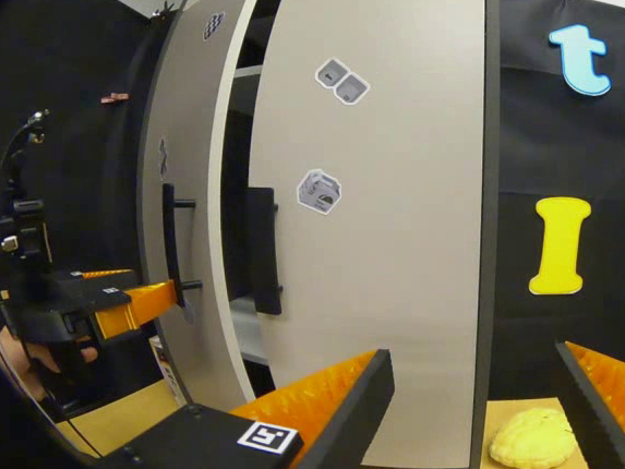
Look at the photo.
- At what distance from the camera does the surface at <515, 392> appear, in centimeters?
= 92.2
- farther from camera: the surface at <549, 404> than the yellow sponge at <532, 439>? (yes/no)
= yes
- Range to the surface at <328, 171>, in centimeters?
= 34.7
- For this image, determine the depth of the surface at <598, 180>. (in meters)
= 0.747
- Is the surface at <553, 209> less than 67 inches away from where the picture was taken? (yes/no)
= yes
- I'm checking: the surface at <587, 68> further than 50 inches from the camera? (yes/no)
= no
